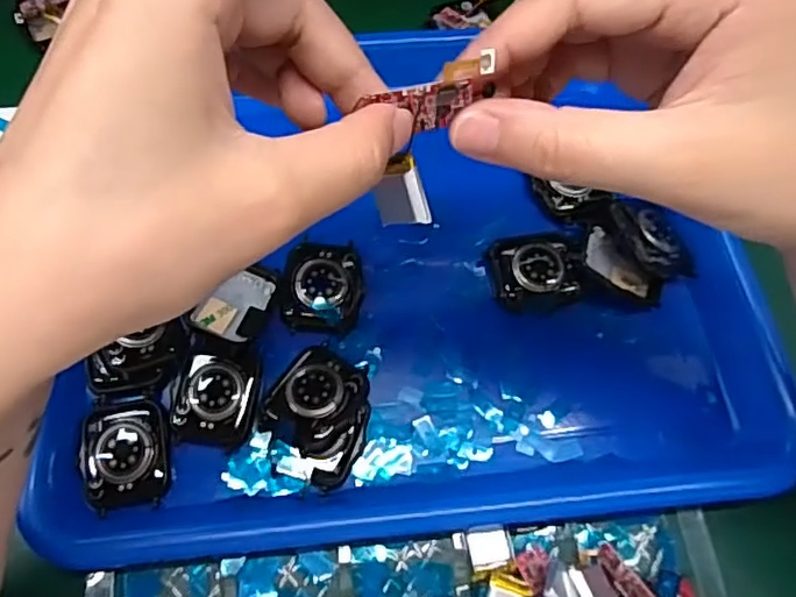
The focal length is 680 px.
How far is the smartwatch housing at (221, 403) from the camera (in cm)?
30.1
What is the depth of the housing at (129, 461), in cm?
29.2
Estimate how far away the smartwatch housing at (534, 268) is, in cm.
33.1
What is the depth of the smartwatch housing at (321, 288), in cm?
32.4
